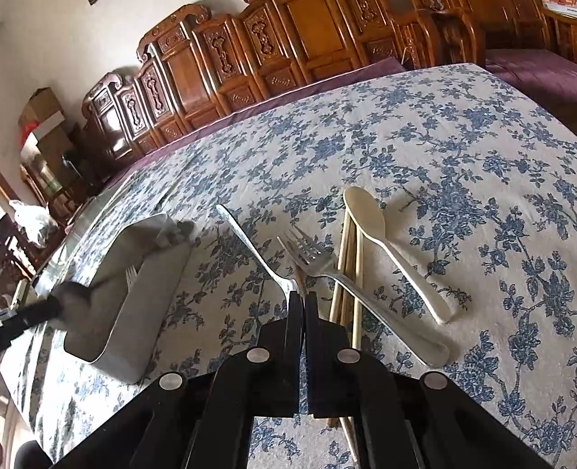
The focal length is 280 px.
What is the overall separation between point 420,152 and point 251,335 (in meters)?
0.27

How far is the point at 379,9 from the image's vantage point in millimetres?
855

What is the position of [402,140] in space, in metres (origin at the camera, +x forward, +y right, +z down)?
(0.328, 0.148, -0.123)

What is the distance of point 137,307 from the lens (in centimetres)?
24.7

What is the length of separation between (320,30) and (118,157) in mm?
1525

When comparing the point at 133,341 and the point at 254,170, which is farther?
the point at 254,170

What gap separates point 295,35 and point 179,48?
0.63 metres

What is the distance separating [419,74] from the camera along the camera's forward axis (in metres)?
0.48

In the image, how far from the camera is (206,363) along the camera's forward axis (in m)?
0.22

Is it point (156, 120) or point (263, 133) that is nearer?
point (263, 133)

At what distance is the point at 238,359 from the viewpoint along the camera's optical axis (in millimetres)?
79

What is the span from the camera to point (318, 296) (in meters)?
0.22

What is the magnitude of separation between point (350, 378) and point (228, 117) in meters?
1.32

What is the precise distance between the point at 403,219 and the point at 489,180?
0.11 metres

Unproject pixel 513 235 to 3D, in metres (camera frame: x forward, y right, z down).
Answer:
(0.174, 0.184, 0.001)

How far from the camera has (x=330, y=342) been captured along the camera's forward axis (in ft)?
0.30

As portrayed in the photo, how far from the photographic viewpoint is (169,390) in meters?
0.06

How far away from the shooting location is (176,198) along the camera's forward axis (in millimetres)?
496

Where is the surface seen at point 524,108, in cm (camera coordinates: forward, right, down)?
(27.2, 35.3, -19.1)

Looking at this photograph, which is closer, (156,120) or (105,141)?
(156,120)

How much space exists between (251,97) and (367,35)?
0.62 metres

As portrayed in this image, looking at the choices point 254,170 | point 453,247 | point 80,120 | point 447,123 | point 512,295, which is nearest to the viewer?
point 512,295

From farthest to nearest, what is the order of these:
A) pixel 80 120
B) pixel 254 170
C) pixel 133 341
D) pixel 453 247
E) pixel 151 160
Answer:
pixel 80 120
pixel 151 160
pixel 254 170
pixel 133 341
pixel 453 247
